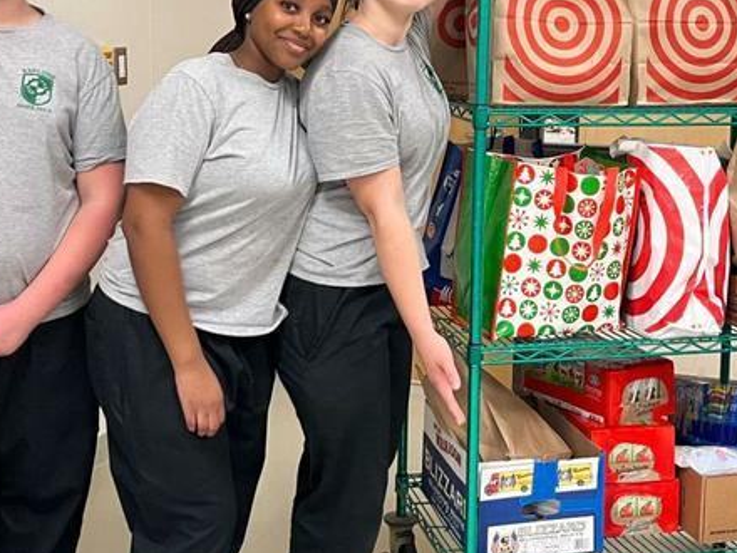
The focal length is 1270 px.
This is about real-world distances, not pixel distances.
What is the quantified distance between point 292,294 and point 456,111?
0.66 meters

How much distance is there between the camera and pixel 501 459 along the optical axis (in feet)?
8.65

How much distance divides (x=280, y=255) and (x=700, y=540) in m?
1.18

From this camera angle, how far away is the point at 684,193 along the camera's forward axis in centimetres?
259

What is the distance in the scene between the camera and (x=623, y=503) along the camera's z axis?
109 inches

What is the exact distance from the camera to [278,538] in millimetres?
3419

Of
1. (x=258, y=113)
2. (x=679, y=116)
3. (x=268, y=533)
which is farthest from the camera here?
(x=268, y=533)

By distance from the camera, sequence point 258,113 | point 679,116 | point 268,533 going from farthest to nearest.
point 268,533, point 679,116, point 258,113

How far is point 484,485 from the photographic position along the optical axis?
8.57ft

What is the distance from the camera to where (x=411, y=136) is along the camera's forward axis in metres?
2.25

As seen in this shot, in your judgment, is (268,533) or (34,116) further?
(268,533)

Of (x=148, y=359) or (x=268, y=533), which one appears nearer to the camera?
(x=148, y=359)

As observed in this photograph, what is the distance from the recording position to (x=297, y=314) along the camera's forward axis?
2.29 metres

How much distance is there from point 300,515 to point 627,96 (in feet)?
3.48

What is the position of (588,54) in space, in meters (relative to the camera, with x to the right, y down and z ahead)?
(0.45, -0.45, 2.53)

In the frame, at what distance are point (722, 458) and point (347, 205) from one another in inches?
43.4

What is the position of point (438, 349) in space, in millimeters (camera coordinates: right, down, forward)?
(127, 131, 2320)

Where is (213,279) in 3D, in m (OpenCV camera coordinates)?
(-0.26, 0.00, 2.19)

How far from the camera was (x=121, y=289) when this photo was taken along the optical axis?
87.6 inches

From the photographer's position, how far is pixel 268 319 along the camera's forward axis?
225cm

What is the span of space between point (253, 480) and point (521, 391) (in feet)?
2.66

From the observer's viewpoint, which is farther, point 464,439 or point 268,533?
point 268,533

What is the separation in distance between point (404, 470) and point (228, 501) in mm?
1011
